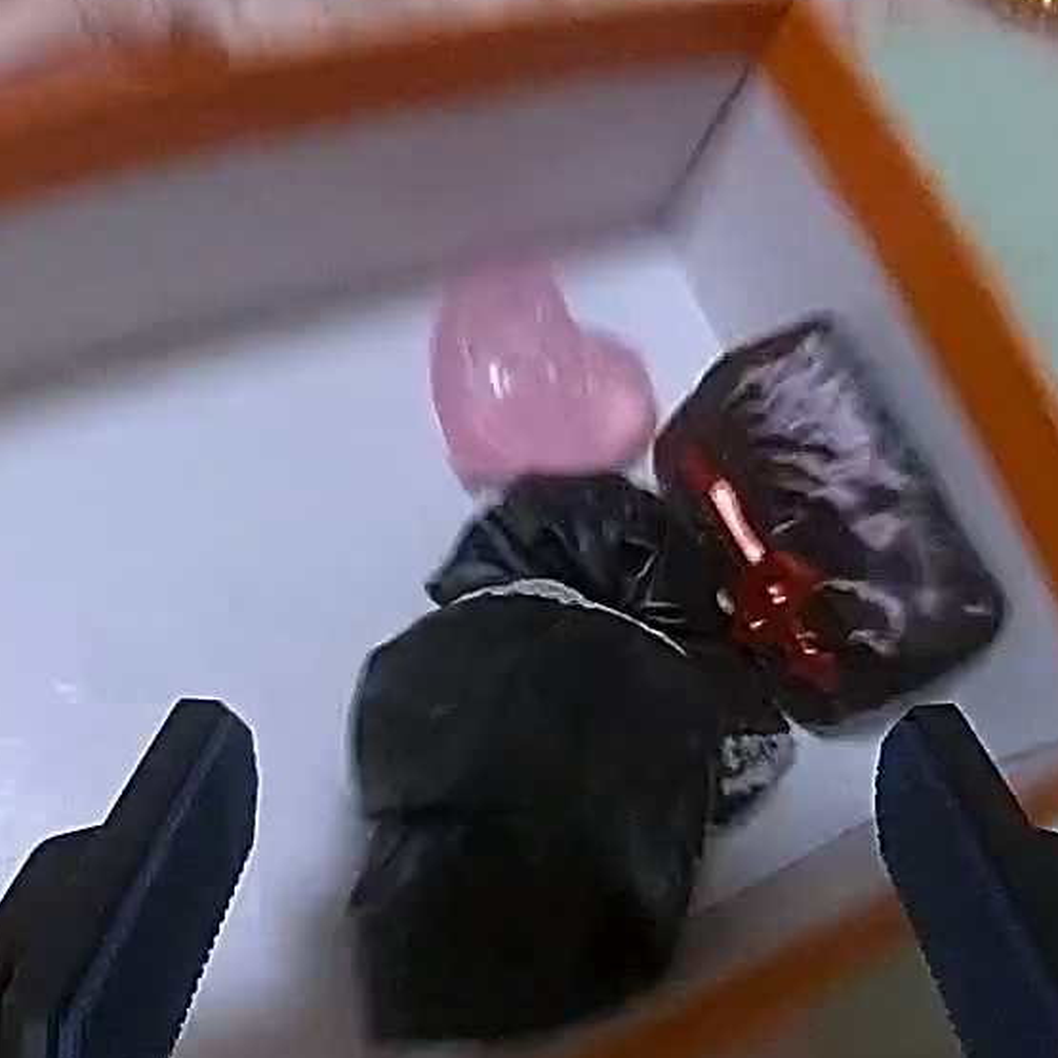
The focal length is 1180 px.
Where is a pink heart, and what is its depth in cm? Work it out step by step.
Pixel: (519, 380)
Edges: (430, 390), (641, 356)
Apparent size = sqrt((641 - 430)^2 + (390 - 356)^2) = 214 px
Real size: about 3.8 cm
Distance = focal length * real size / apparent size = 1180 * 3.8 / 214 = 21.0 cm
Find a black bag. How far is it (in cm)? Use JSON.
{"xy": [529, 828], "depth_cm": 12.8}
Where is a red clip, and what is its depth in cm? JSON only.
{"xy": [773, 607], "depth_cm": 16.7}
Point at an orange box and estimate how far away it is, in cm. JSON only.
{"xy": [1005, 370], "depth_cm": 16.3}
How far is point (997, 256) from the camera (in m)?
0.260
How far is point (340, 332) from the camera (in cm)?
19.6
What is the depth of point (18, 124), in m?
0.128
